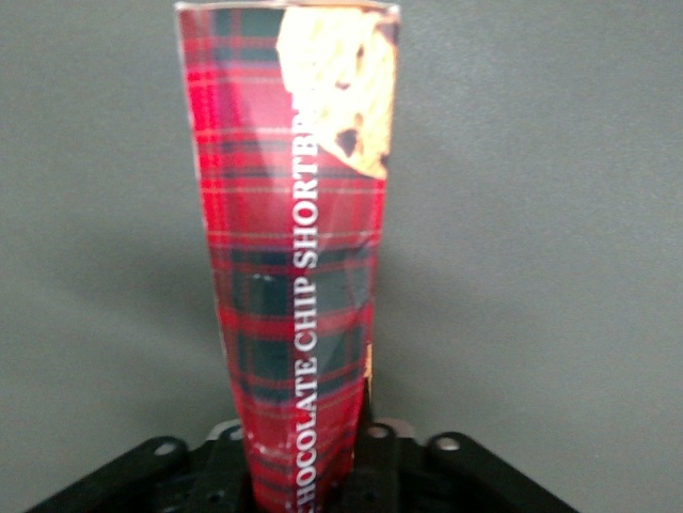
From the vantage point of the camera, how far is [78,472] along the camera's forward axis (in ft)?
0.632

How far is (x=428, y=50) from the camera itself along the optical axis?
153 mm

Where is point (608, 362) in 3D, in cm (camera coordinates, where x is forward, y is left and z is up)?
(18.4, -11.8, -4.5)

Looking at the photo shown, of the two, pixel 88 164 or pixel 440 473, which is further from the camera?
pixel 88 164

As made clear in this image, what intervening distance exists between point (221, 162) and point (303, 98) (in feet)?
0.058

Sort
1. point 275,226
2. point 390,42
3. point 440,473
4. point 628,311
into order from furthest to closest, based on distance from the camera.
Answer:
point 628,311, point 390,42, point 440,473, point 275,226

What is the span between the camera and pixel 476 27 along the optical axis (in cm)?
15.1

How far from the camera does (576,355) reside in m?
0.183

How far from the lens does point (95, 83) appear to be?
154 mm

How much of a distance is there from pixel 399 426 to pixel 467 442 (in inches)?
3.34

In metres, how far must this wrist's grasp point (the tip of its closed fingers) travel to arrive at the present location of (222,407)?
0.050

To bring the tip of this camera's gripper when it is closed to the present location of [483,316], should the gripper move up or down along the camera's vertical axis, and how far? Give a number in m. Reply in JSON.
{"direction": "up", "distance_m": 0.029}

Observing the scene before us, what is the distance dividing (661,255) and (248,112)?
184mm

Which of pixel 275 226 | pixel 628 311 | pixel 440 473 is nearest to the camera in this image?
pixel 275 226

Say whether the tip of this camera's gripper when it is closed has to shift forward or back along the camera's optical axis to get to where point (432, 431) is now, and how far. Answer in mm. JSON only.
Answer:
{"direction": "forward", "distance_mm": 28}

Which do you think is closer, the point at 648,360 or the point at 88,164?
the point at 88,164

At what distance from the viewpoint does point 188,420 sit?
0.187 meters

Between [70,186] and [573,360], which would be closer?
[70,186]

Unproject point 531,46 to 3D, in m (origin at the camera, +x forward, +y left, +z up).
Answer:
(0.153, -0.070, 0.080)

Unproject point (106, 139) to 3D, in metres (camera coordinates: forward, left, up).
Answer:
(0.158, 0.092, 0.047)

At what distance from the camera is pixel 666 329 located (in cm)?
18.1

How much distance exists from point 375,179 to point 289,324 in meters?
0.031

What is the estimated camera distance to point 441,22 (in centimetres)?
15.1

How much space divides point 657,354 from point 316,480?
174mm

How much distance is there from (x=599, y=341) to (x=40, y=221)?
24.1 cm

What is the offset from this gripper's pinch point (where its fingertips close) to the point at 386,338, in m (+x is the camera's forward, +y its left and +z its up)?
(0.016, -0.031, 0.019)

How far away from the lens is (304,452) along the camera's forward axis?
0.283 feet
